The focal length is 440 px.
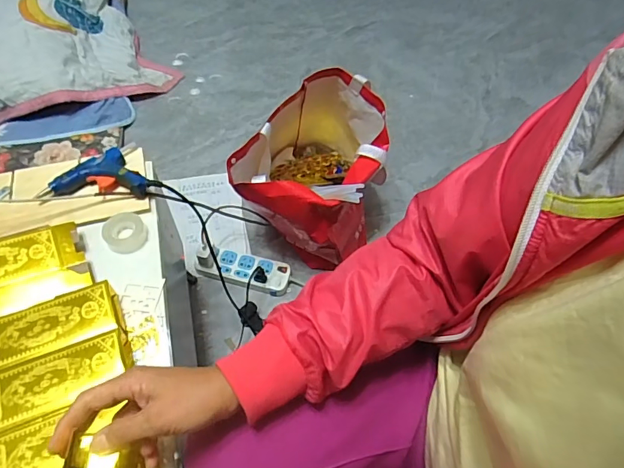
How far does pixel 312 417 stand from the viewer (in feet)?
1.361

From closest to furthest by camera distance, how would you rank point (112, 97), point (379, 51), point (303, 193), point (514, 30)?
point (303, 193) → point (112, 97) → point (379, 51) → point (514, 30)

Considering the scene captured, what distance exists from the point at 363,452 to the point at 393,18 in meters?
1.471

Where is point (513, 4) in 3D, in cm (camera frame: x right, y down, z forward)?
(74.1, -84.6, 170.0)

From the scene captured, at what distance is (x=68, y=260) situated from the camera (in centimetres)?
54.3

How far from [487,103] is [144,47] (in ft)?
3.436

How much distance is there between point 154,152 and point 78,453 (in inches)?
35.46

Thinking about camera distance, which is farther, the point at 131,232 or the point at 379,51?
the point at 379,51

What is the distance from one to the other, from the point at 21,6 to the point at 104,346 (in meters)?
1.102

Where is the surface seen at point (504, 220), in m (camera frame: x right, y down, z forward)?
(0.133, -0.009, 0.313)

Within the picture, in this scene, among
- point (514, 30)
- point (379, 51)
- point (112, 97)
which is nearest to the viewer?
point (112, 97)

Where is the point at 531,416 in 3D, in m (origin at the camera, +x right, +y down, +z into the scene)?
(0.124, 0.104, 0.255)

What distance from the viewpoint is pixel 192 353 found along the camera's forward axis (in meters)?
0.872

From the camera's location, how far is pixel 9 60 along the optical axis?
1.063m

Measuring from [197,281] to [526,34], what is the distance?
144.5cm

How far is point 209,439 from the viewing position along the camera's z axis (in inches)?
15.62

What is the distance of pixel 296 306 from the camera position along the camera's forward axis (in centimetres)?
38.9

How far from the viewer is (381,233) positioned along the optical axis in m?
1.056

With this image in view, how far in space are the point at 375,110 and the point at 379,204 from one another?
30.2 centimetres

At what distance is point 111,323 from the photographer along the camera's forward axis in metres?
0.483

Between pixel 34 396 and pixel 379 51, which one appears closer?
pixel 34 396

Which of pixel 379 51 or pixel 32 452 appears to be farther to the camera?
pixel 379 51

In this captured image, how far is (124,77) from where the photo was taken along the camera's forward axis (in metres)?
1.176
